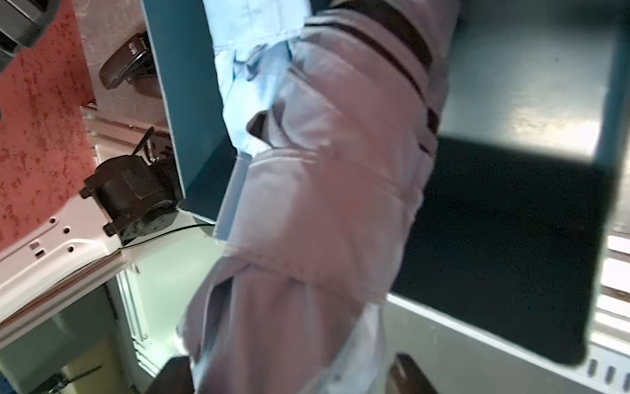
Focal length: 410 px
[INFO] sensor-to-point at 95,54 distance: 60.1 centimeters
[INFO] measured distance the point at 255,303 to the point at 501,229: 12.6 centimeters
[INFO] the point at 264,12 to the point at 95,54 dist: 57.2 centimeters
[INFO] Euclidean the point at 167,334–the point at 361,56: 82.5 centimeters
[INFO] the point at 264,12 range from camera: 15.1 centimeters
